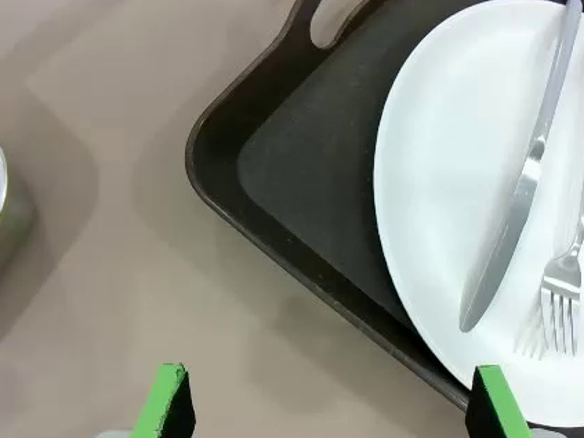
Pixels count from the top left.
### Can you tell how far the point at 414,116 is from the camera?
247 millimeters

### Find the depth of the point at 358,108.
262 millimeters

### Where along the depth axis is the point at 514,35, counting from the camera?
264 millimeters

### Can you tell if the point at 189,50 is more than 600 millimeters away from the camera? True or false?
False

